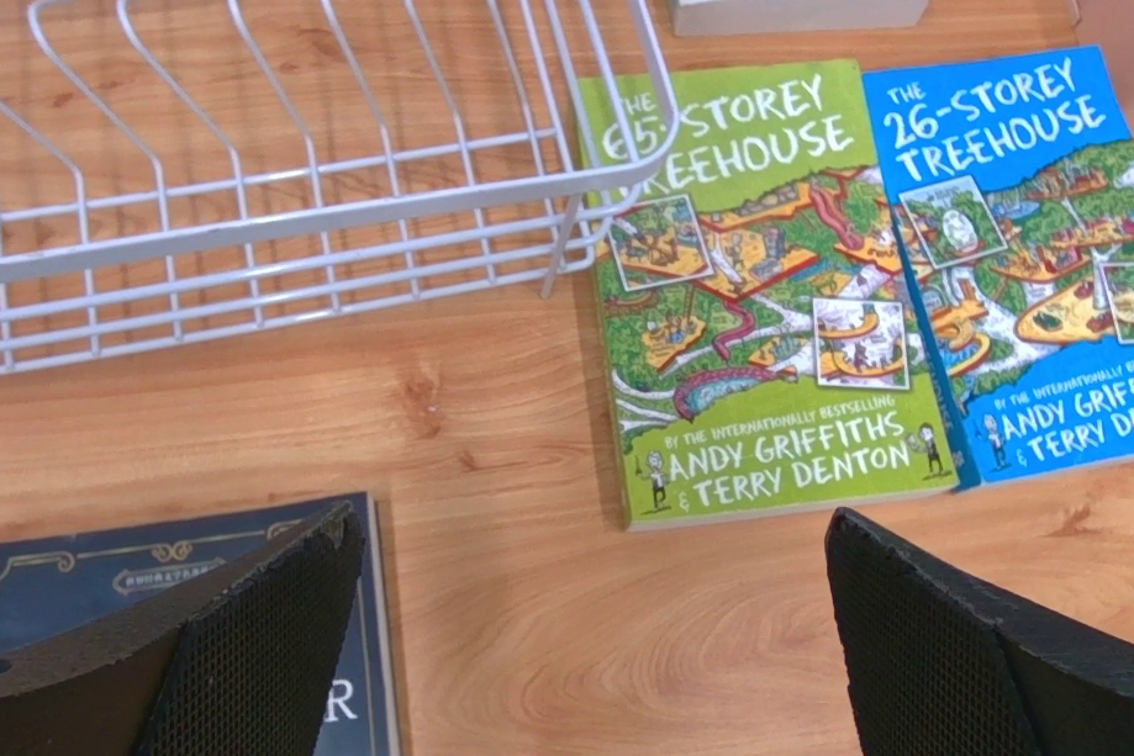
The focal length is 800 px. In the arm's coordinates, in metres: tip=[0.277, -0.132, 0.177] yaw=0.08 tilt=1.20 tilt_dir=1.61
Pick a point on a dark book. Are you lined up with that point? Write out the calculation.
Dark book: at (70, 596)
Going straight down, the gripper lands at: (550, 612)
Offset right in the picture: about -0.167 m
Offset up in the picture: about 0.000 m
Picture right, in the arm's axes = (cos(yaw), sin(yaw)) = (cos(0.08), sin(0.08)) = (0.997, 0.080)
Picture up, in the arm's axes = (-sin(yaw), cos(yaw)) = (-0.080, 0.997)
Move = offset right * picture right + offset up * picture up = -0.167 * (0.997, 0.080) + 0.000 * (-0.080, 0.997) = (-0.166, -0.013) m
New position = tip + move = (0.277, -0.132) + (-0.166, -0.013) = (0.111, -0.145) m
Distance to move = sqrt((-0.166)^2 + (-0.013)^2) = 0.167 m
Lined up (within 0.02 m)? 0.167 >= 0.02, so no
